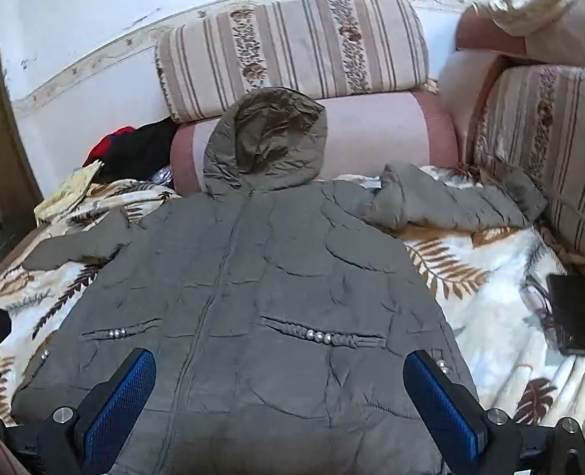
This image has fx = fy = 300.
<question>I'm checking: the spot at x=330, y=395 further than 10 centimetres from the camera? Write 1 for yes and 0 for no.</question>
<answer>1</answer>
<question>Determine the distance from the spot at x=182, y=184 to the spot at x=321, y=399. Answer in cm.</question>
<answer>73.9 centimetres</answer>
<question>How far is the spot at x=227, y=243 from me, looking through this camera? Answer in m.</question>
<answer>0.489 metres</answer>
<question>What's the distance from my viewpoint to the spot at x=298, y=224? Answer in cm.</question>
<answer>51.6 centimetres</answer>
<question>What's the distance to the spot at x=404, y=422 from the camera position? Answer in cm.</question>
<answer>19.5 centimetres</answer>
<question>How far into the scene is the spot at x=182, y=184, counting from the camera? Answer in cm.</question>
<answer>81.7 centimetres</answer>
